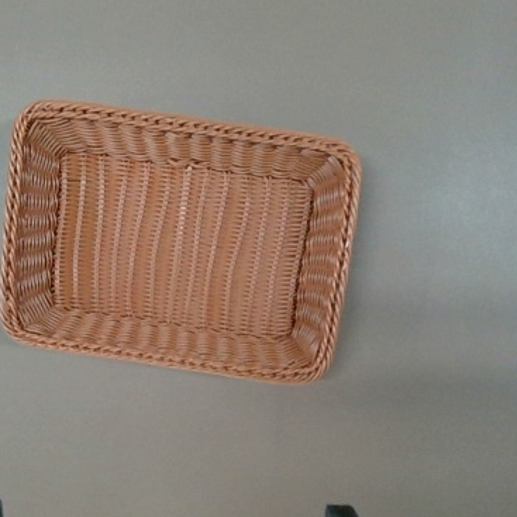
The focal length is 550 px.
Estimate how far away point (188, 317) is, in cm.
61.3
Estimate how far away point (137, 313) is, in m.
0.61
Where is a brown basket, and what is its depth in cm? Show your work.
Pixel: (33, 224)
Edge pixels: (4, 219), (348, 266)
Size in the image = √((348 − 4)² + (266 − 219)²) = 347 px
True size ≈ 34.6 cm
Depth = focal length × true size / size in the image = 550 × 34.6 / 347 = 54.8 cm
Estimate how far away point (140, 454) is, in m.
0.64
